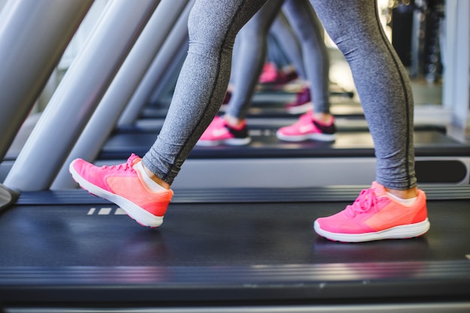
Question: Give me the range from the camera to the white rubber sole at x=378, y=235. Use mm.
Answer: Roughly 1932 mm from the viewpoint.

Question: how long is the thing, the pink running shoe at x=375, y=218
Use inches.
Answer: It comes to about 10.3 in.

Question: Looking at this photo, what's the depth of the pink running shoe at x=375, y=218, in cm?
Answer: 191.1 cm or so.

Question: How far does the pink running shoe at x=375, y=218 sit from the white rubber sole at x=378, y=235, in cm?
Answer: Somewhere around 4.7 cm.

